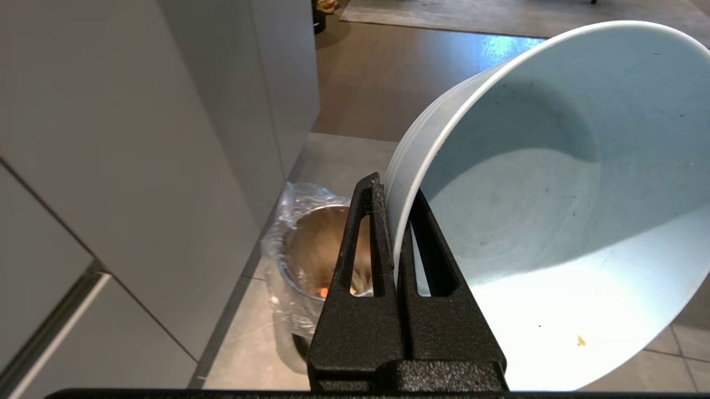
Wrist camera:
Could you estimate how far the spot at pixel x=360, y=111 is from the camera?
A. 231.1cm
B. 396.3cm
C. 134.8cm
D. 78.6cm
C
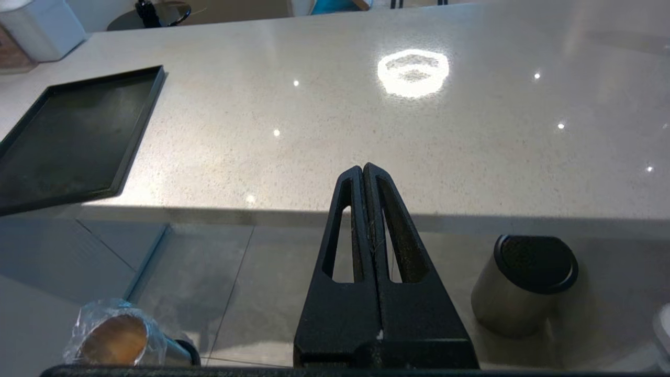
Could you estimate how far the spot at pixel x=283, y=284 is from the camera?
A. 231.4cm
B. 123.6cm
B
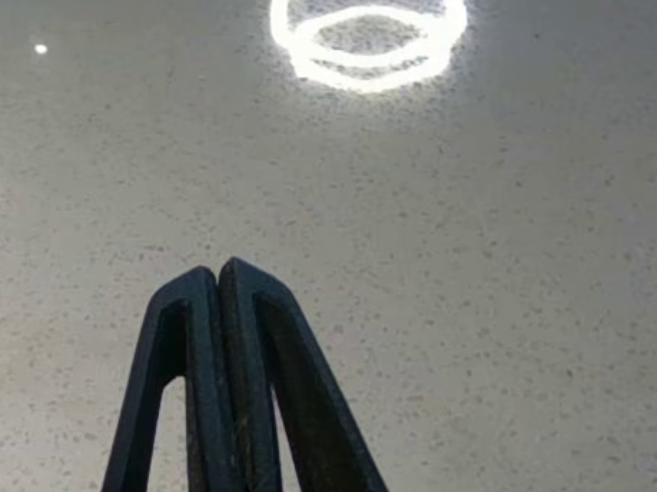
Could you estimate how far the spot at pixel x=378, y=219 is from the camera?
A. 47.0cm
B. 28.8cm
A
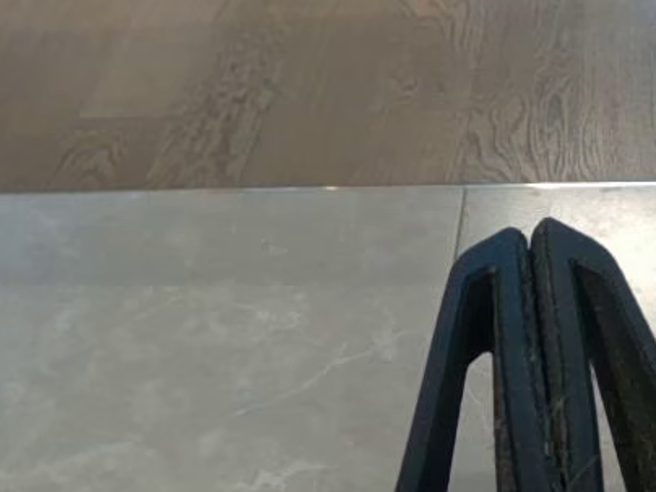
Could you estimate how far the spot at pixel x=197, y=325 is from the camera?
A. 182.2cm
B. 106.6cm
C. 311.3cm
B
